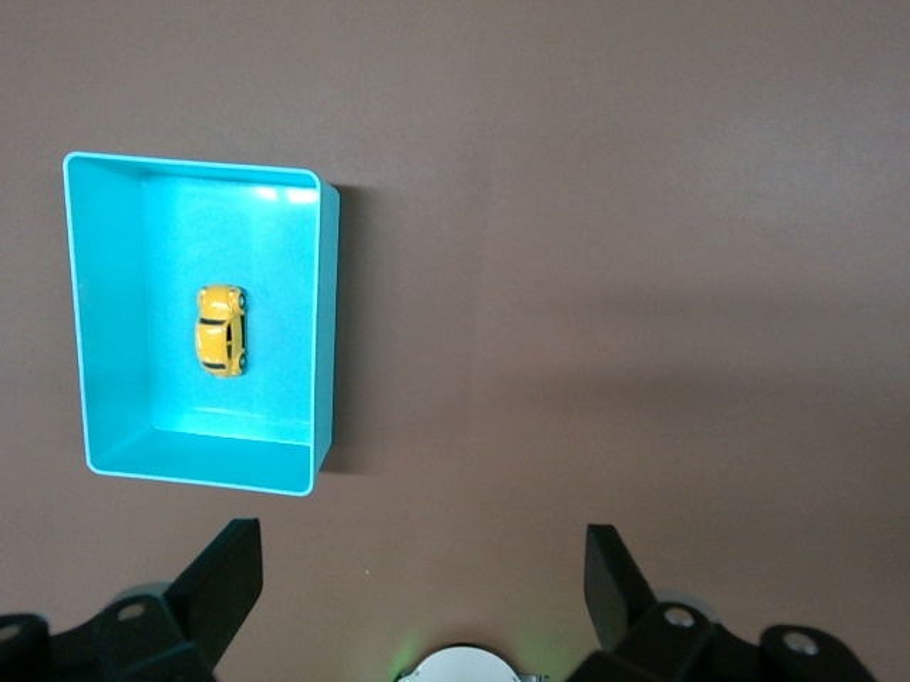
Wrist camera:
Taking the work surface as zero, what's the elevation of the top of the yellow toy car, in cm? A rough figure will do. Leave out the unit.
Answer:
3
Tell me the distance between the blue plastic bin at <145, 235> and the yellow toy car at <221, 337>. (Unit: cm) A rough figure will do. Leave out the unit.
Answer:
15
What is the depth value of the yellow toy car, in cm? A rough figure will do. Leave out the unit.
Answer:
60
